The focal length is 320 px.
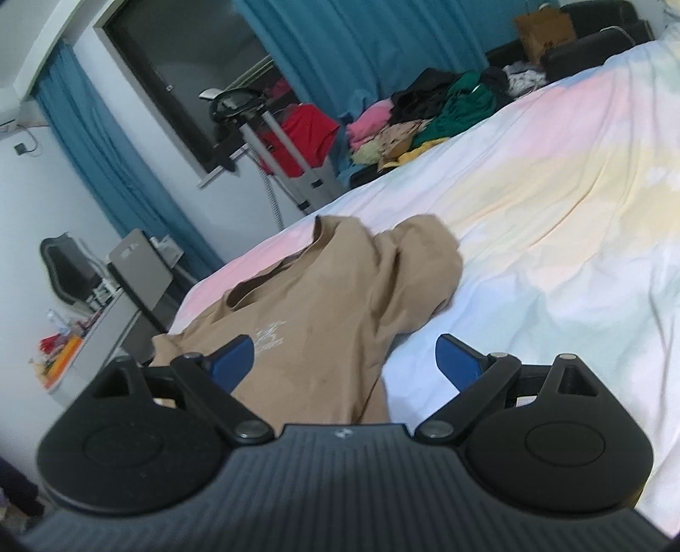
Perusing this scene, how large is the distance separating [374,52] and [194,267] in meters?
1.670

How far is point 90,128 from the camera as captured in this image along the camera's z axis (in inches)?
53.51

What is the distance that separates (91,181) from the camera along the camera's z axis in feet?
5.048

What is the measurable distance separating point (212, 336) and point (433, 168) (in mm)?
486

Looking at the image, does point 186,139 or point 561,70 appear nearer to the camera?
point 561,70

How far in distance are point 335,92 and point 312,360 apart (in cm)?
142.0

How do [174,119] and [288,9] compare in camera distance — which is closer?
[288,9]

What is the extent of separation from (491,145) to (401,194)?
18.4 cm

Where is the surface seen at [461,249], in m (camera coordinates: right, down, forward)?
(0.137, -0.019, 0.355)

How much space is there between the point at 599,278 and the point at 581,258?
0.034 meters

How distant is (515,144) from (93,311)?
76.37 inches

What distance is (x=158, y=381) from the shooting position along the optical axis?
3.03 inches

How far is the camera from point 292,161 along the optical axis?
1.324 m

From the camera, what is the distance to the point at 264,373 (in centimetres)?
36.5

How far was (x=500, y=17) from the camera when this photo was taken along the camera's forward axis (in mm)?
1116

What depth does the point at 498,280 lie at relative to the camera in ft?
0.951

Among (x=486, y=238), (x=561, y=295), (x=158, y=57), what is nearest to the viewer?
(x=561, y=295)

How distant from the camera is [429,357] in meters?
0.277

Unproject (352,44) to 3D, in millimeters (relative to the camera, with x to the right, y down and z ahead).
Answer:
(35, -1073, 1260)

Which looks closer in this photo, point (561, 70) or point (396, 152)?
point (561, 70)

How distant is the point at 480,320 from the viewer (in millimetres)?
270

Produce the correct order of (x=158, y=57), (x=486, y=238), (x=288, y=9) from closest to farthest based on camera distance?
(x=486, y=238)
(x=288, y=9)
(x=158, y=57)

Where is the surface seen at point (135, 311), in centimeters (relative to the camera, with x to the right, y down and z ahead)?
(-102.7, 22.6, 128.8)
